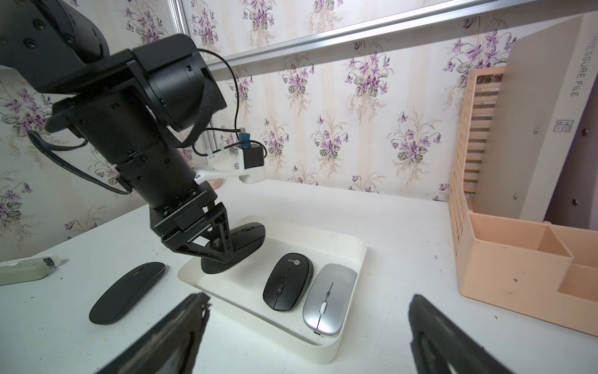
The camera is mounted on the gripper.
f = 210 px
Question: The shallow white tray at pixel (235, 287) stays put; if you carried the slim black mouse at pixel (125, 292) there, would you move it right or left across the image? Format: JSON
Answer: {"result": "right"}

Question: Going by the photo, to move the shallow white tray at pixel (235, 287) to where the silver mouse at pixel (327, 301) is, would you go right or left? Format: JSON
Answer: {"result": "right"}

Question: For the storage box at pixel (526, 265) to end up at the slim black mouse at pixel (125, 292), does it shift right or left? Format: JSON
Answer: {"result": "left"}

Question: Is the silver mouse at pixel (327, 301) under 0.02 m wide? Format: JSON
Answer: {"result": false}

